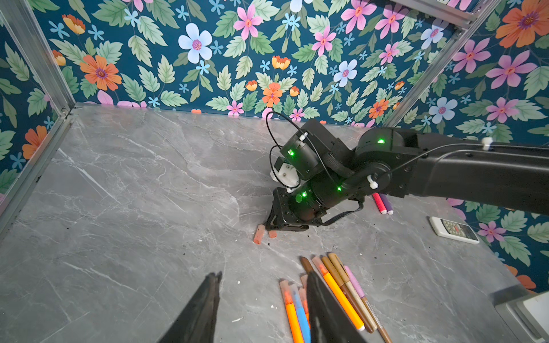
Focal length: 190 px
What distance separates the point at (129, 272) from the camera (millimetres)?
Roughly 316 millimetres.

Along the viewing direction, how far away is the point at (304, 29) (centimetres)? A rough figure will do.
Roughly 54 centimetres.

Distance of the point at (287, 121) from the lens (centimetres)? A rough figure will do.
Its depth is about 73 centimetres.

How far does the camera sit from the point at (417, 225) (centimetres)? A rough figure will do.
Looks like 55 centimetres.

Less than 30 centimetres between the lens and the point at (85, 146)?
no

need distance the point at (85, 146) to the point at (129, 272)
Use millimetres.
316 millimetres or so.

